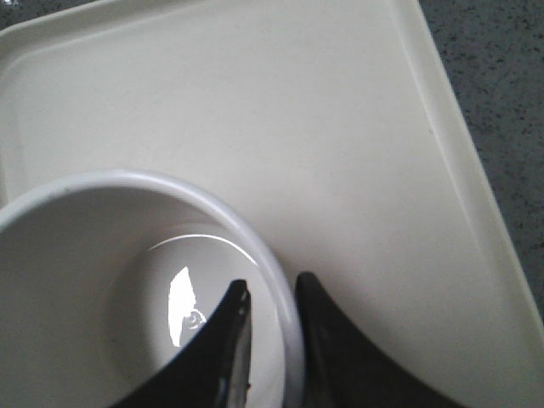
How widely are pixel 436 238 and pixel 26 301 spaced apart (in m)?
0.160

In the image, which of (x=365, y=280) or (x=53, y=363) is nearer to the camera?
(x=53, y=363)

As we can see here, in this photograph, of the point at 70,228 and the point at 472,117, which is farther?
the point at 472,117

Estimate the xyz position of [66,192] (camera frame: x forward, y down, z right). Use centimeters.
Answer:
(10.8, 0.0, -5.2)

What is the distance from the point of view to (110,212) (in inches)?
5.16

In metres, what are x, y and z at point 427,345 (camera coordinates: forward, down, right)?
(0.179, 0.064, 0.067)

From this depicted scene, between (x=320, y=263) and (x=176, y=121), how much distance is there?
0.097 metres

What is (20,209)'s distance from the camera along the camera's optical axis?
10.8 centimetres

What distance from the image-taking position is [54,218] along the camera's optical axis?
11.9 centimetres

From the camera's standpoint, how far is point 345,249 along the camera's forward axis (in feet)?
0.619

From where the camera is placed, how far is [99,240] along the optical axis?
0.475 ft

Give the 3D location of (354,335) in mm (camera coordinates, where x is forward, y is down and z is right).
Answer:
(82, 28, 17)

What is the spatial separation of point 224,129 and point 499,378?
0.529 ft

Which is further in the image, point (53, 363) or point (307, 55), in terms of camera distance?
point (307, 55)

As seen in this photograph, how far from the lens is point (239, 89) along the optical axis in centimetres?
20.5

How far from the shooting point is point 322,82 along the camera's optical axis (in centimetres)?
20.4

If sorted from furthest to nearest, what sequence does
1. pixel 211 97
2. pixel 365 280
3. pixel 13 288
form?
pixel 211 97
pixel 365 280
pixel 13 288

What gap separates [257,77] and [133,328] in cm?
12.7

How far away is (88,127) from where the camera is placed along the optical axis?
8.12 inches

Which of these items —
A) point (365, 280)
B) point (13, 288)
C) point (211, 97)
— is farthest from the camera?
point (211, 97)

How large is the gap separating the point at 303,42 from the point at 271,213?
0.285 feet

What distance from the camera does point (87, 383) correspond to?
0.149 metres

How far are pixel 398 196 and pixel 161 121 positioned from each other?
0.118 metres
